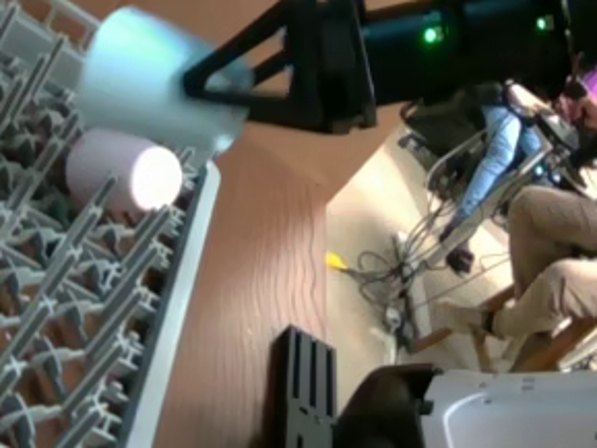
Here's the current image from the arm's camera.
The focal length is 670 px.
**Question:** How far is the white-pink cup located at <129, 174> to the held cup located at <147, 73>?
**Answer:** 0.183m

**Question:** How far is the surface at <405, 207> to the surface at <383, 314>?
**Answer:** 1.091m

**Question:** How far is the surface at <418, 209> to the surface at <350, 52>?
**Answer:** 3.673m

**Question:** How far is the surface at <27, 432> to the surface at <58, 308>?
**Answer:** 0.108m

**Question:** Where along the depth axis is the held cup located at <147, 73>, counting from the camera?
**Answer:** 0.383m

